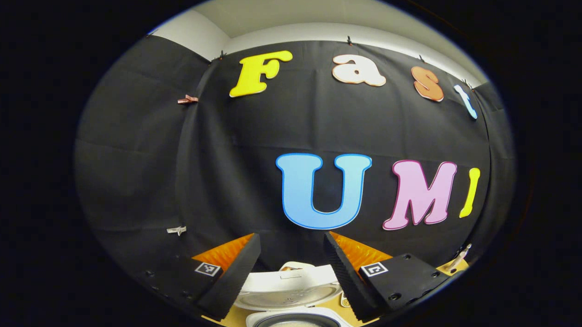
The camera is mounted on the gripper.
the spot at pixel column 182, row 120 camera distance: 23 in
the spot at pixel column 222, row 155 camera distance: 23 in
the spot at pixel column 230, row 121 camera distance: 24 in
the spot at pixel column 260, row 201 camera distance: 21 in
the spot at pixel column 226, row 157 camera distance: 23 in
the spot at pixel column 307, row 229 camera distance: 19 in
3D dist the spot at pixel column 307, row 229 to the spot at pixel column 226, row 157: 18 in
